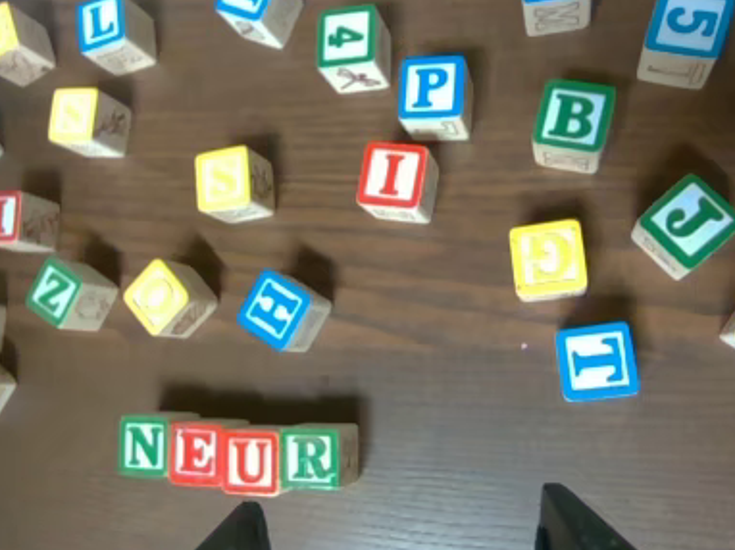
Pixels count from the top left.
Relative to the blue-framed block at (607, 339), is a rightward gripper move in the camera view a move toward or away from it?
toward
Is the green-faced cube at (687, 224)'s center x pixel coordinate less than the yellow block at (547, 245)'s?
no
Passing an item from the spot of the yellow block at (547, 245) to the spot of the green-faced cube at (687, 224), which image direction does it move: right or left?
right
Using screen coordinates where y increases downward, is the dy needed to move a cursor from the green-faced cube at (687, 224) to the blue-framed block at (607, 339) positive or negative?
positive
